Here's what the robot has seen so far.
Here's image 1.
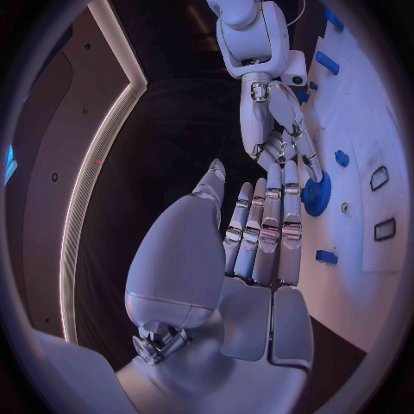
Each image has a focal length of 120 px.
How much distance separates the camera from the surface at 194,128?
Around 79.5 cm.
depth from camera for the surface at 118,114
100.4 cm from the camera.
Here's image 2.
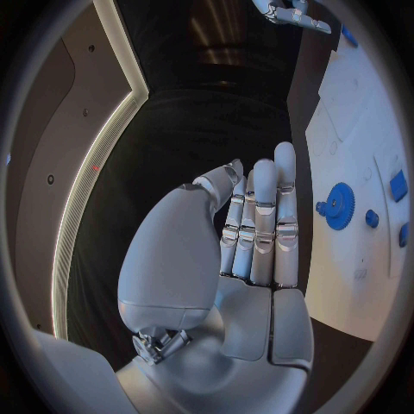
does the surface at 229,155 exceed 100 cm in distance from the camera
Nope.
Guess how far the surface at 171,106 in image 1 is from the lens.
I'd estimate 92.1 cm.
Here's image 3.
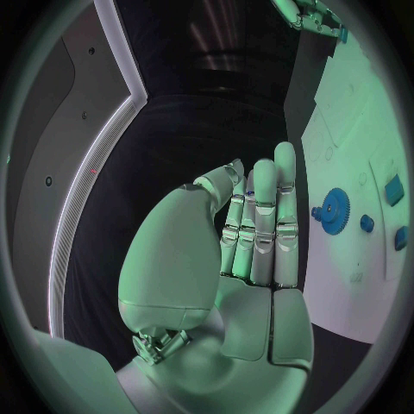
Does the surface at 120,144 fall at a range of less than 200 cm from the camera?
Yep.
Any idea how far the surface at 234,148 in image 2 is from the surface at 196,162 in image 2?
Just about 26.7 cm.
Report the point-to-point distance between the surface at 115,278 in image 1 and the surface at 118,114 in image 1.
Around 144.8 cm, point to point.
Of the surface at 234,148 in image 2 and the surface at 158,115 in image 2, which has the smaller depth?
The surface at 234,148 in image 2, by the look of it.
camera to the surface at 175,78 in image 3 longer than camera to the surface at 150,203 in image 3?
Yep.
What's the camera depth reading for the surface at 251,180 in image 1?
It's 62.8 cm away.
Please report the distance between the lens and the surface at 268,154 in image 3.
I'd estimate 68.0 cm.
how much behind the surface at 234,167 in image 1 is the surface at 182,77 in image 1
Roughly 35.1 cm farther from the camera.
